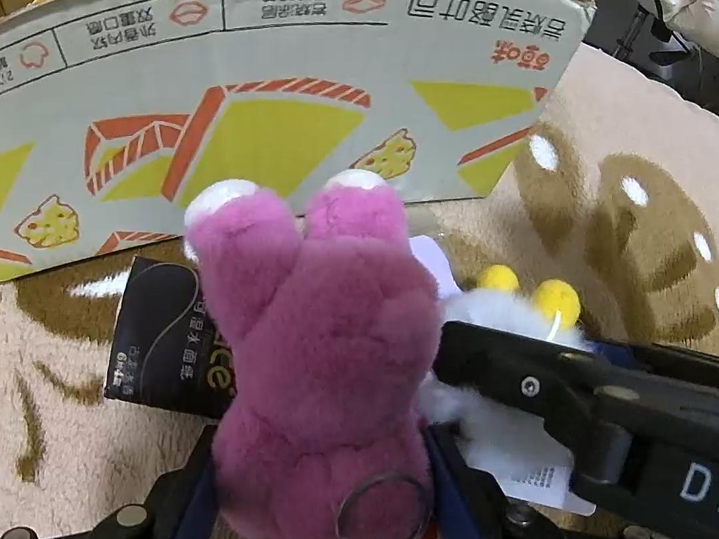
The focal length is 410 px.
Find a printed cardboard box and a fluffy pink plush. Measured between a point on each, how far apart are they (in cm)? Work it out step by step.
Printed cardboard box: pixel (211, 112), depth ≈ 10.3 cm
Fluffy pink plush: pixel (323, 360), depth ≈ 8.7 cm
Difference across the image ≈ 7.5 cm
Depth difference = 10.3 − 8.7 = 1.6 cm
Straight-line distance = √(difference across the image² + depth difference²) = √(7.5² + 1.6²) = 7.7 cm
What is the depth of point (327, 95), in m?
0.11
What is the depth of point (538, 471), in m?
0.10
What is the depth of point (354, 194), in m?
0.11
